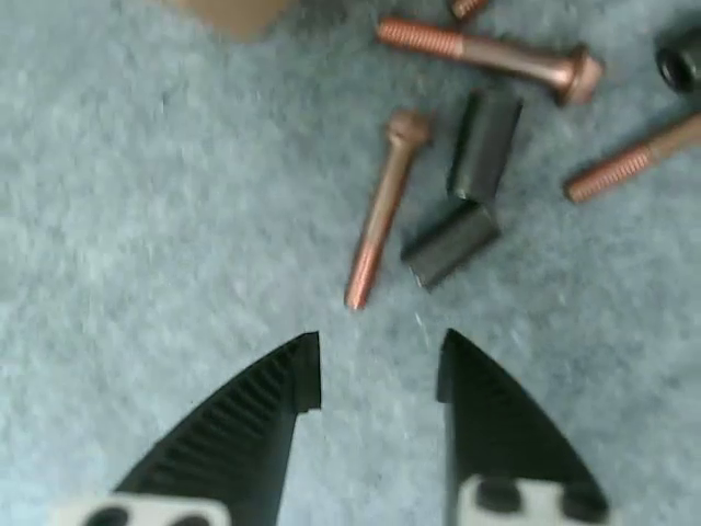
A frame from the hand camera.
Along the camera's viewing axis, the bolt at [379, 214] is 7.1 in out.
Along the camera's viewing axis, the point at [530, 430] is 3.6 in out.
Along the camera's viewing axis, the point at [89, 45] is 7.1 in out.
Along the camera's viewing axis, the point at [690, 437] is 8.0 in out.
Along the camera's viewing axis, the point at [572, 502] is 3.0 in out.
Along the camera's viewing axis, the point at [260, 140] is 7.3 in out.
